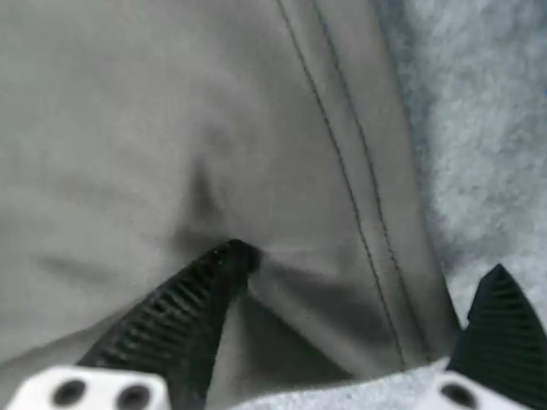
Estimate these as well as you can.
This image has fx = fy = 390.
What is the distance between the camera and the spot at pixel column 399, row 318? I need it in cm.
The spot at pixel column 399, row 318 sits about 12.2 centimetres away.
What's the depth to the spot at pixel column 158, row 175? I need it in cm.
The spot at pixel column 158, row 175 sits about 11.6 centimetres away.
How far from the camera would you say the spot at pixel column 375, row 204 is? I need it in cm.
About 10.9 centimetres from the camera.
From the camera, how far is the spot at pixel column 291, row 133? I need it in cm.
About 10.4 centimetres from the camera.
What's the z-distance of the spot at pixel column 316, row 268 from the camera? I need it in cm.
Estimated at 11.9 centimetres.
I want to know how far the spot at pixel column 80, row 272 is from the camera. I need it in cm.
13.4 centimetres.
How far does the spot at pixel column 314, row 283 lie from the point of view of this shot? I need it in cm.
Its depth is about 12.1 centimetres.
Can you measure the spot at pixel column 158, row 175 to the spot at pixel column 80, row 272? I need it in cm.
Best guess: 4.9 centimetres.
